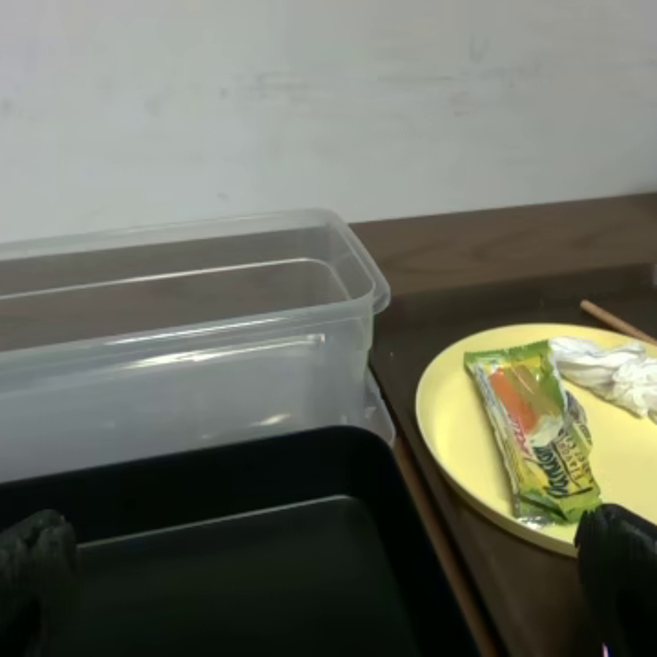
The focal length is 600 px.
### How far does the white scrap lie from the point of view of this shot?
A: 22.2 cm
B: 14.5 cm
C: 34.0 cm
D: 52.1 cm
C

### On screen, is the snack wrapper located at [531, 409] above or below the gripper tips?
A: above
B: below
A

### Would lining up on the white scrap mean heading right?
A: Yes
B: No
A

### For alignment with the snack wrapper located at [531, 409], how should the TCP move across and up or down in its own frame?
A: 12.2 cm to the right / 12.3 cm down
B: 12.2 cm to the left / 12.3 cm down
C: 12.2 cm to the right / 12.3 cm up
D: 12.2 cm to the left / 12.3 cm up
A

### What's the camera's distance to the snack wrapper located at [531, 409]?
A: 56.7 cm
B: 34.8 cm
B

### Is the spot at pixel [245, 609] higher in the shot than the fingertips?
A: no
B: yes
A

